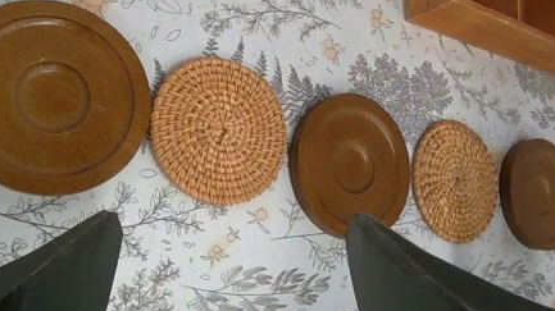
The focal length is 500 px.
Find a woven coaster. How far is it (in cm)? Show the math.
Location: (217, 120)
Endpoints: (219, 59), (219, 204)
Span in the image = 204 - 59 = 145 px
Actual span ≈ 9.5 cm
Depth = focal length · actual span / span in the image = 500 · 9.5 / 145 = 32.8 cm
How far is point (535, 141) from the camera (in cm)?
48.6
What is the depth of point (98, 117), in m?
0.284
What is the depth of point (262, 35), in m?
0.356
